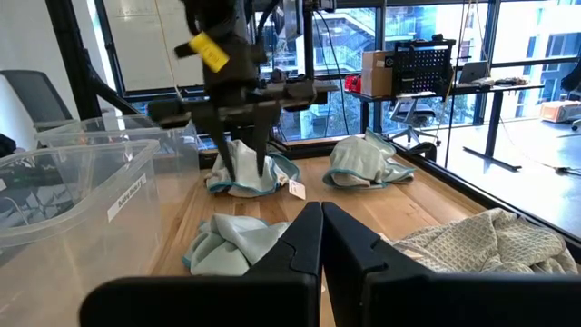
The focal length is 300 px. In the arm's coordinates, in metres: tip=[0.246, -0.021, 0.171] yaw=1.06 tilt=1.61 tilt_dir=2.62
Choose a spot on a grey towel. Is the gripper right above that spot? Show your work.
Grey towel: at (495, 241)
Spot straight below the gripper: below the image
Gap right in the image ~ 0.215 m
Gap up in the image ~ 0.199 m
Image right, in the arm's axes = (cos(yaw), sin(yaw)) = (cos(1.06), sin(1.06)) = (0.489, 0.872)
Image up, in the arm's axes = (-sin(yaw), cos(yaw)) = (-0.872, 0.489)
Move = gap right * image right + gap up * image up = 0.215 * (0.489, 0.872) + 0.199 * (-0.872, 0.489) = (-0.068, 0.285) m
Target = tip + move = (0.246, -0.021) + (-0.068, 0.285) = (0.178, 0.264) m
Distance to move = sqrt((-0.068)**2 + 0.285**2) = 0.293 m
Lined up (within 0.02 m)? 0.293 >= 0.02, so no
